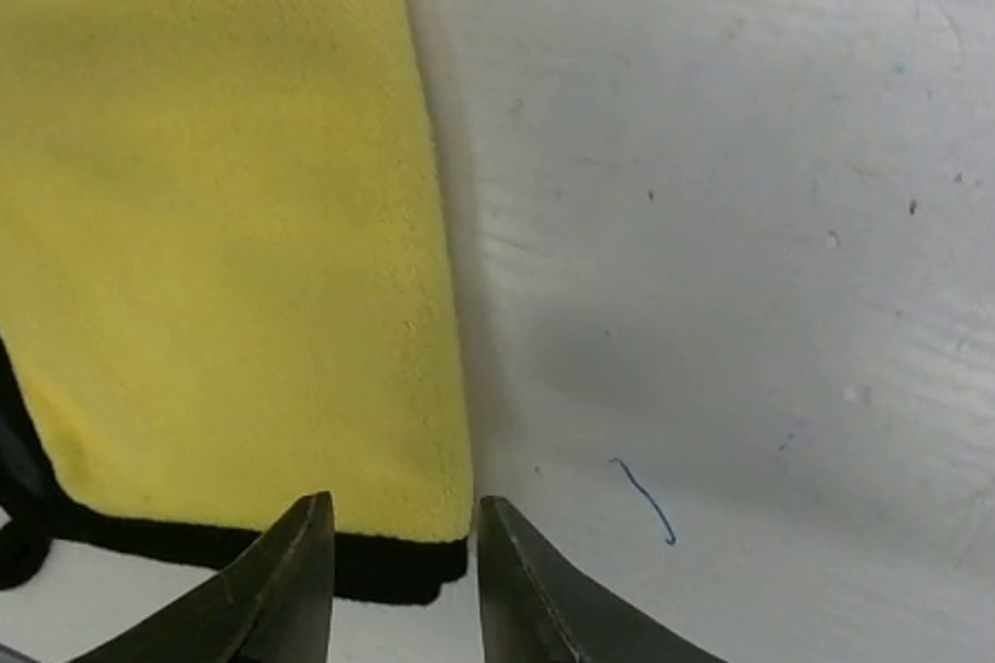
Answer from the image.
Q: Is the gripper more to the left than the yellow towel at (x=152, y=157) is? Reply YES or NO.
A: NO
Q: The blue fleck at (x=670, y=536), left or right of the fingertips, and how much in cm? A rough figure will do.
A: 6 centimetres right, more or less.
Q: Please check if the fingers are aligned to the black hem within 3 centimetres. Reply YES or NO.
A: NO
